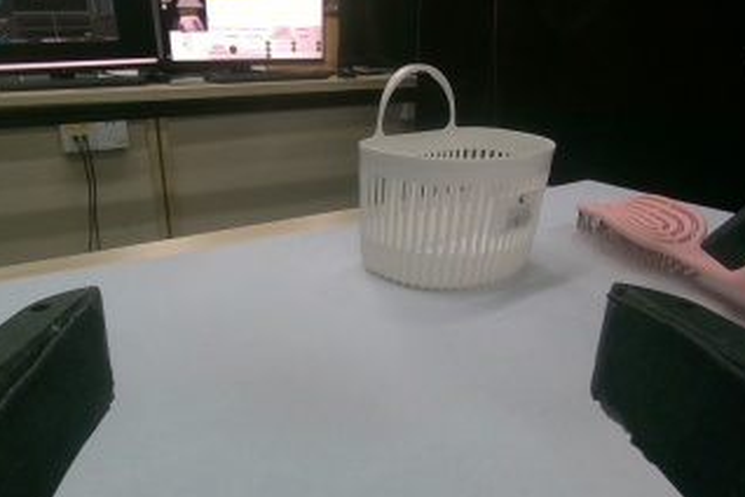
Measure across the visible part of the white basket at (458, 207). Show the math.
Physical span ≈ 14.2 cm
Edges: (360, 162), (543, 203)
Span in the image = √((543 - 360)² + (203 - 162)²) = 188 px
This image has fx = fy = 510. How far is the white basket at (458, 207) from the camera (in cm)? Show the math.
Depth = focal length · physical span / span in the image = 510 · 14.2 / 188 = 38.5 cm
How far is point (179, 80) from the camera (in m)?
1.552
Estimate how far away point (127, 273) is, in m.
0.419
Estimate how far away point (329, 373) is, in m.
0.293
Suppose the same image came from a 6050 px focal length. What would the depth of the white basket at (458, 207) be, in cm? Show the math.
Depth = focal length · physical span / span in the image = 6050 · 14.2 / 188 = 457.0 cm
